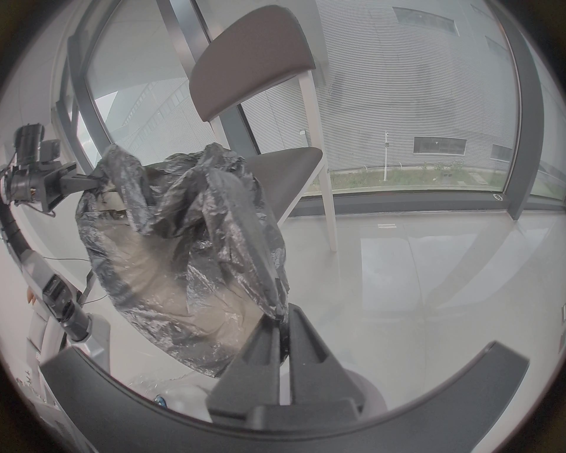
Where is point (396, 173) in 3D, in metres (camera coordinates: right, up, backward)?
(0.513, 0.244, -0.569)

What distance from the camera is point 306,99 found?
26.1 cm

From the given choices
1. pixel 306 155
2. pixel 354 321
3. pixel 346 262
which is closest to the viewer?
pixel 306 155

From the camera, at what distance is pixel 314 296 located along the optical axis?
49.1cm

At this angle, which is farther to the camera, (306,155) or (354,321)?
(354,321)

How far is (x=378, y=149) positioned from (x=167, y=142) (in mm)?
1156

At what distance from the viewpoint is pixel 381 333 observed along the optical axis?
337 mm

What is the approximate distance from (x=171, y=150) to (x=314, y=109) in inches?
36.73

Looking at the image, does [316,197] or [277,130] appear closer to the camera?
[277,130]

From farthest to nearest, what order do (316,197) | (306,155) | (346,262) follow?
(316,197) > (346,262) > (306,155)

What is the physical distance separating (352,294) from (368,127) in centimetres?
62.8

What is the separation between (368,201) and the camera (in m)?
0.66

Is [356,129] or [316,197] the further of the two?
[316,197]

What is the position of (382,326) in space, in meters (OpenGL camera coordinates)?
(0.289, -0.285, -0.349)

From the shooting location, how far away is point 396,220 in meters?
0.61

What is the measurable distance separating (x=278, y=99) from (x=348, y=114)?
288mm

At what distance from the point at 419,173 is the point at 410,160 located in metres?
0.09

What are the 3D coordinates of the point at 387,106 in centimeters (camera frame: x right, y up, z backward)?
(39.6, 45.8, -40.8)

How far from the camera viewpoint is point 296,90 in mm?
486

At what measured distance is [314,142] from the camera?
316 millimetres

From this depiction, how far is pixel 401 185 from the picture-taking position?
0.59 meters

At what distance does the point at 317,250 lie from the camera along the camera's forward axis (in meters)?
0.64

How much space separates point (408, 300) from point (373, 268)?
165 millimetres
